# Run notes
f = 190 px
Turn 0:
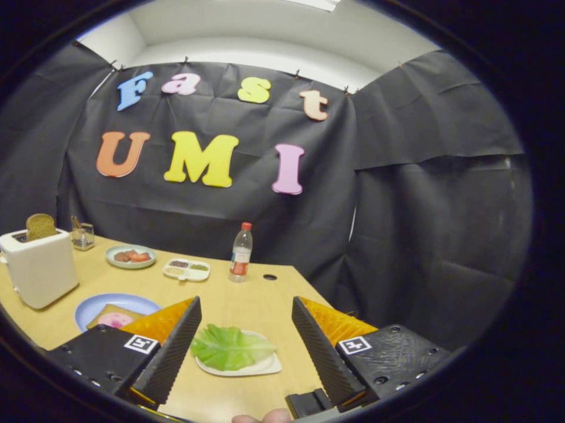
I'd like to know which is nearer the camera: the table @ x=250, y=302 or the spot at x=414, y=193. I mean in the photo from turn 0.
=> table @ x=250, y=302
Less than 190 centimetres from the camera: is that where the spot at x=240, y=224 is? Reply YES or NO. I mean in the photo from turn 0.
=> YES
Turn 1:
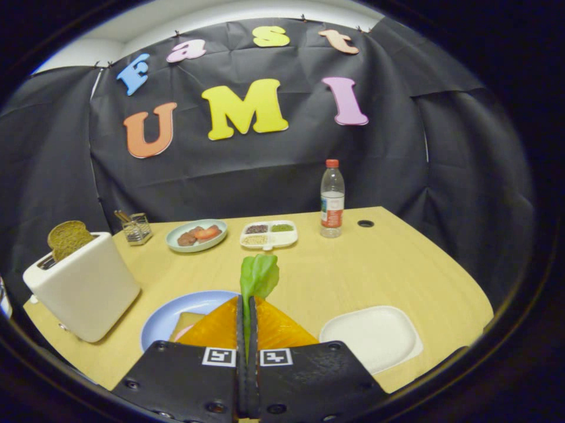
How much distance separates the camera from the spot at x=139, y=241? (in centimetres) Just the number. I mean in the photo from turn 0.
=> 76.9
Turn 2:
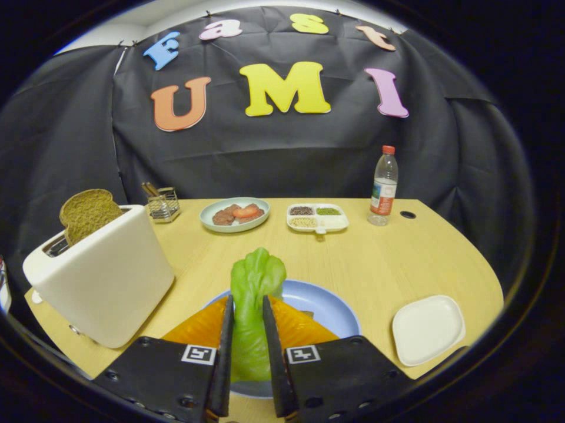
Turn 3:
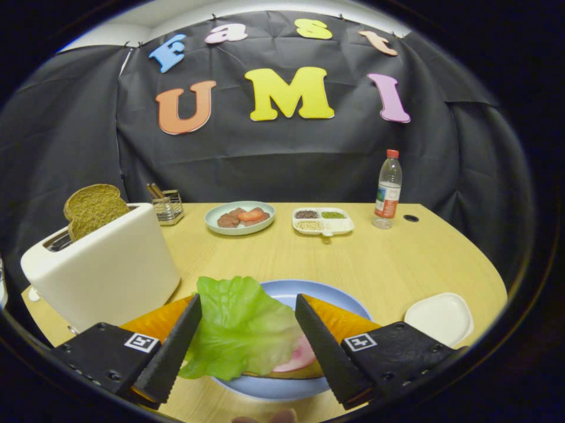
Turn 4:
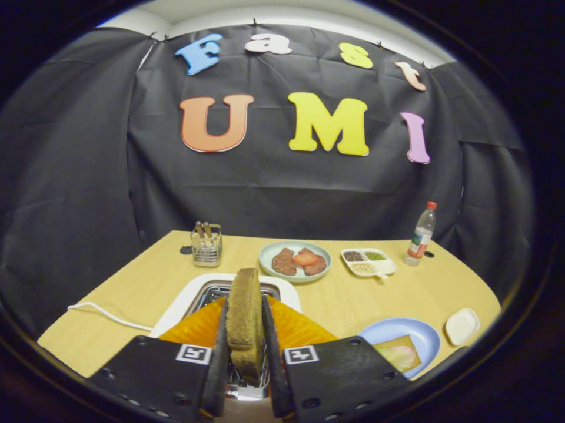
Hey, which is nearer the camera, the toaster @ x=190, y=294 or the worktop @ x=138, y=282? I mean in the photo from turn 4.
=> toaster
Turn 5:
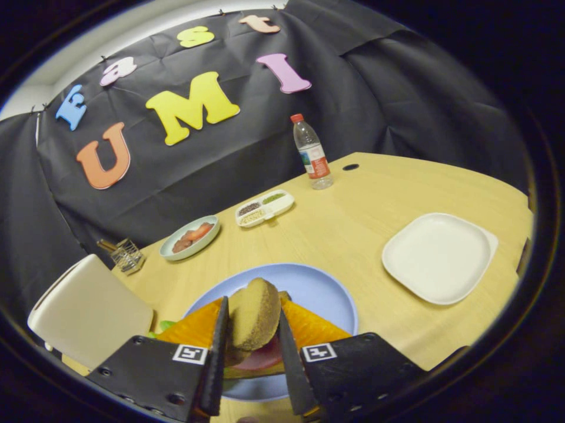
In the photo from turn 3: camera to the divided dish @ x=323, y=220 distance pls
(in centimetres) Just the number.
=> 52.0
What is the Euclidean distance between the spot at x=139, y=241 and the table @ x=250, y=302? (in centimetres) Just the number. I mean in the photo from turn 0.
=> 72.0
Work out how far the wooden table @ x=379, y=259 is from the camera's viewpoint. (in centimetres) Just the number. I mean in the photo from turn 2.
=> 34.9
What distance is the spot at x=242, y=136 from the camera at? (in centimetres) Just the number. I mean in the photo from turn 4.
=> 70.9
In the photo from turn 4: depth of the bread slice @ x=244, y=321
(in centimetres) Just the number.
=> 8.0
